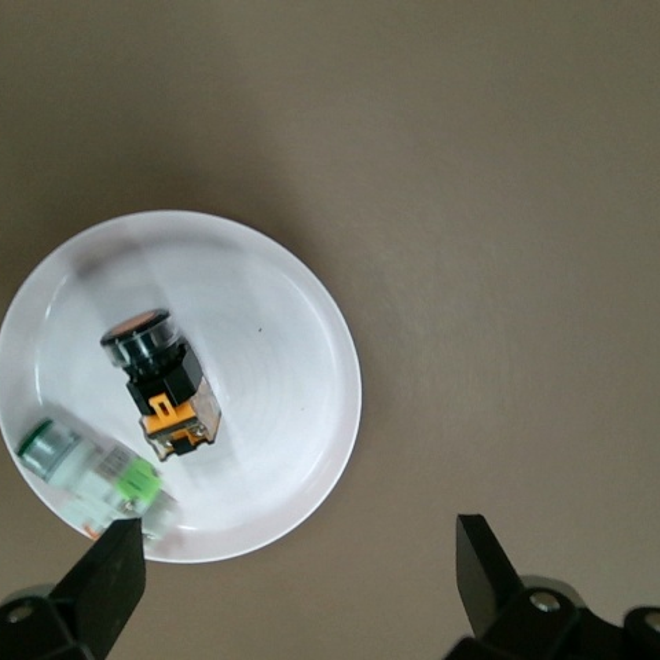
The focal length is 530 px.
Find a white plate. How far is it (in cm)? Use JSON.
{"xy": [266, 329], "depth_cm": 27.9}
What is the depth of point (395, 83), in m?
0.262
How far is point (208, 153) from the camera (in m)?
0.264
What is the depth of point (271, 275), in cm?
27.0
